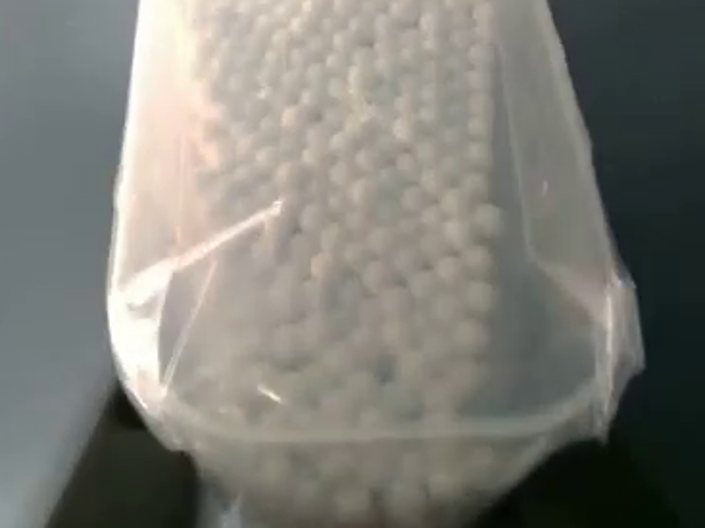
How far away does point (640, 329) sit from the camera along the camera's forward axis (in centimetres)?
16.4

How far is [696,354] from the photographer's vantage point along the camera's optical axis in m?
0.161

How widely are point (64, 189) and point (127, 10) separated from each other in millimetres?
71

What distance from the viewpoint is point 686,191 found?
17.8 centimetres

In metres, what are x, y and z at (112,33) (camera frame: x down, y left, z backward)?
(-0.078, 0.081, -0.205)

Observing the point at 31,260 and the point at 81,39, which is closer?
the point at 31,260

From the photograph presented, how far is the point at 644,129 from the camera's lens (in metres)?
0.186

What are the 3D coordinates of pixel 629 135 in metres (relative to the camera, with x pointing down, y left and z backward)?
(-0.036, -0.076, -0.185)

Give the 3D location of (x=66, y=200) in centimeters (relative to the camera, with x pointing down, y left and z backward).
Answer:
(-1.9, 8.5, -18.0)

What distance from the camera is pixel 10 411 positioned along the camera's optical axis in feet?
0.509

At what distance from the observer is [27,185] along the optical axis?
182 millimetres

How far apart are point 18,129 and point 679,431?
0.201 m

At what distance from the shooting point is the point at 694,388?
0.519 ft

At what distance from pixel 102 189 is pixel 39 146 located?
29mm

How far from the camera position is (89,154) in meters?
0.186

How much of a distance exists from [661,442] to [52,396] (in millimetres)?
148

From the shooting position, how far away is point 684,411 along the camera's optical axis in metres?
0.156

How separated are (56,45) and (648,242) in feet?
0.627
